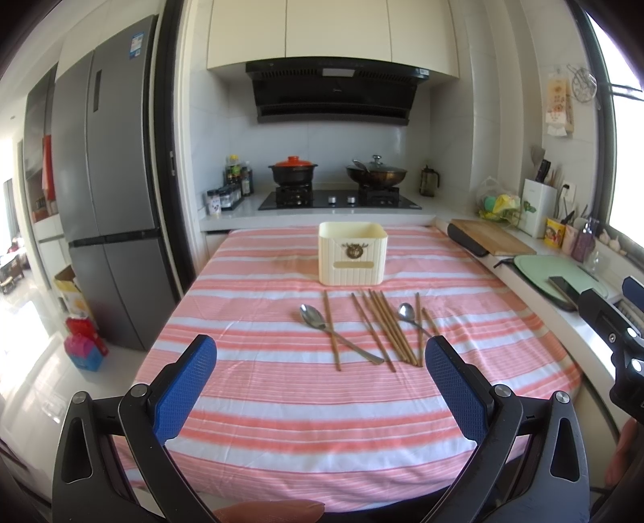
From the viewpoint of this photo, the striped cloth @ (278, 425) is 0.286 m away.
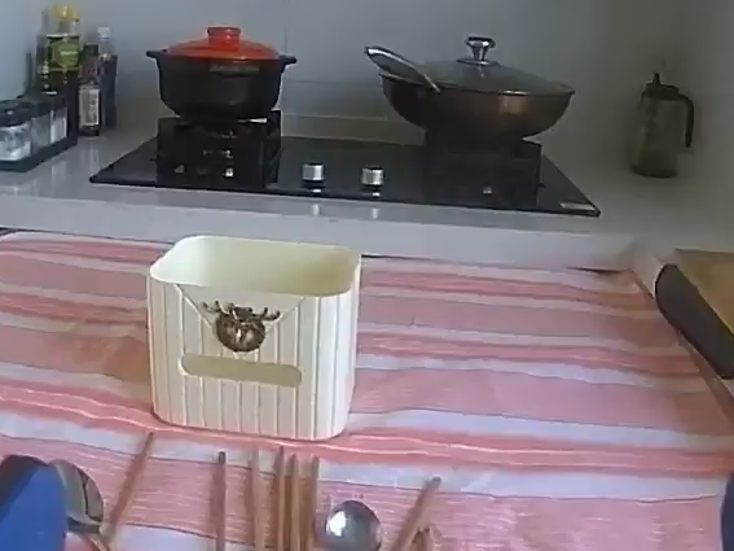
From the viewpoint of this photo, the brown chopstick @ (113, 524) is 0.491 m away.
